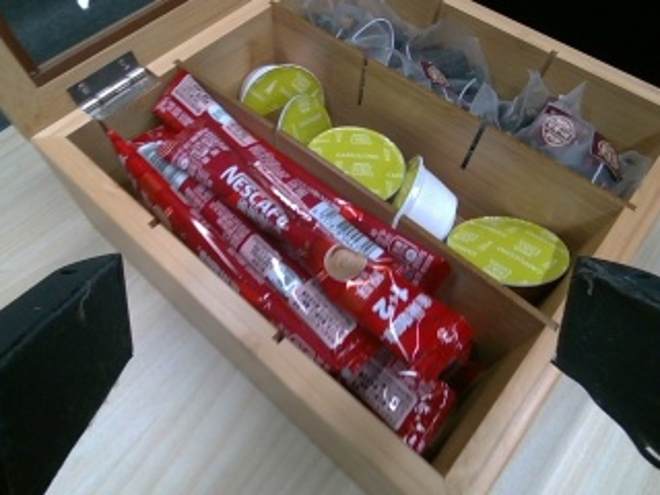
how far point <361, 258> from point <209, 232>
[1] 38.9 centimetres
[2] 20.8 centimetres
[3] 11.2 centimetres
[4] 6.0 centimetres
[4]
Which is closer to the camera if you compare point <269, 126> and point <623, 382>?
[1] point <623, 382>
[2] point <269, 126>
[1]
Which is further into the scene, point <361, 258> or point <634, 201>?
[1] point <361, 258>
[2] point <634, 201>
[2]
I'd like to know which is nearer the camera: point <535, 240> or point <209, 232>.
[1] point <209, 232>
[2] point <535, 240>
[1]
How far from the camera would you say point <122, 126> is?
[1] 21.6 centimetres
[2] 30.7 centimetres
[1]
